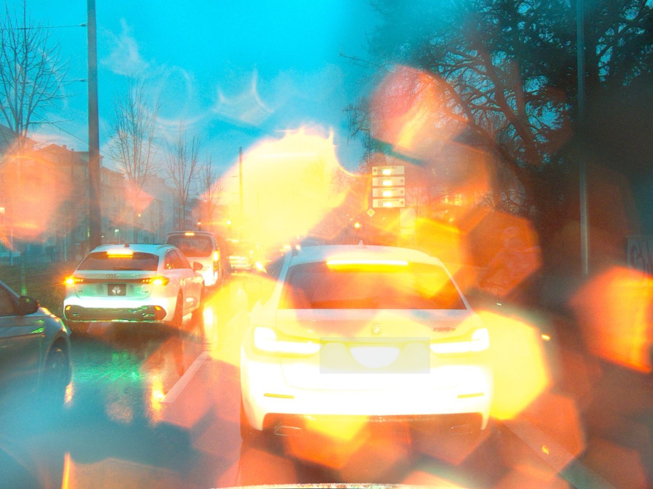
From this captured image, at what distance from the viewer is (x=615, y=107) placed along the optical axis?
1412 cm

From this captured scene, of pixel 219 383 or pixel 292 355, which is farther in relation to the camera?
pixel 219 383

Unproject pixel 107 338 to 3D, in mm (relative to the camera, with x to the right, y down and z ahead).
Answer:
(-3422, 1403, 10271)

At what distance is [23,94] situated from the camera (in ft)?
43.9

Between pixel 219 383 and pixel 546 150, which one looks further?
pixel 219 383

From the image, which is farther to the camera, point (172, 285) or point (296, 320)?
point (172, 285)

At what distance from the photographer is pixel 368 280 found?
4.30 metres

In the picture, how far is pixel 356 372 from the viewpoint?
4207mm

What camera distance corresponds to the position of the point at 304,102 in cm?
3554

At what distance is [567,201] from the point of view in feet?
51.7

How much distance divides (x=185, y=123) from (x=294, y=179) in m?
6.50

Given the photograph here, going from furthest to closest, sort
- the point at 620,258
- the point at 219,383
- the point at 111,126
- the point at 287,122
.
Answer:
the point at 287,122, the point at 111,126, the point at 219,383, the point at 620,258

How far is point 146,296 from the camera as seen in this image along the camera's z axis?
1041 centimetres

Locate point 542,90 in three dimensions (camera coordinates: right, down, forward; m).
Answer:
(4.71, -3.20, 14.43)

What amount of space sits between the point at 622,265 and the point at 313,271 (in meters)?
11.2

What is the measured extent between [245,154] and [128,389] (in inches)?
2031

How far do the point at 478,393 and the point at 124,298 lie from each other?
24.3 ft

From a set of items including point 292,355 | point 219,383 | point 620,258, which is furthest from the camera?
point 219,383

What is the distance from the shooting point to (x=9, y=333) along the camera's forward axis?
4.69 m

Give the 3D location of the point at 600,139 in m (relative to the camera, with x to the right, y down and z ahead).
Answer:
(5.82, -2.13, 14.08)

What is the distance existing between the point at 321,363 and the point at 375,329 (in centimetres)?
40

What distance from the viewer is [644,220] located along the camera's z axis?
13.2 metres

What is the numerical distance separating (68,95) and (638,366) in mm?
12078
